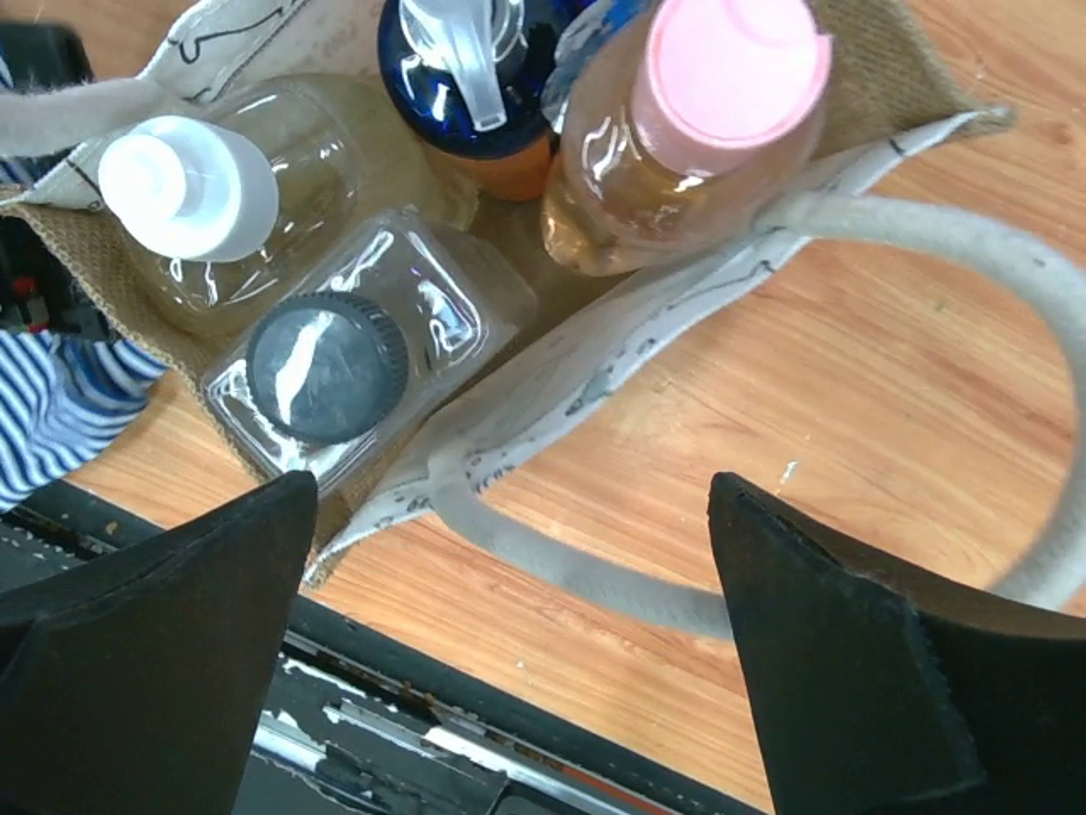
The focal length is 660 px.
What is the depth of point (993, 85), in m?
0.291
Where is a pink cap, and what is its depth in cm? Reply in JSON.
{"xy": [733, 72], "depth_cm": 10.9}
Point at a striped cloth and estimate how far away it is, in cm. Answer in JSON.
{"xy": [73, 391], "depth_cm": 32.2}
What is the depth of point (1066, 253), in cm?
30.2
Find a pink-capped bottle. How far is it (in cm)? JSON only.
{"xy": [696, 118], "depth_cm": 11.2}
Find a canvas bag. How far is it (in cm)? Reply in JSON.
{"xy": [895, 102], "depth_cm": 17.1}
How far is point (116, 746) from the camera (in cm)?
8.0
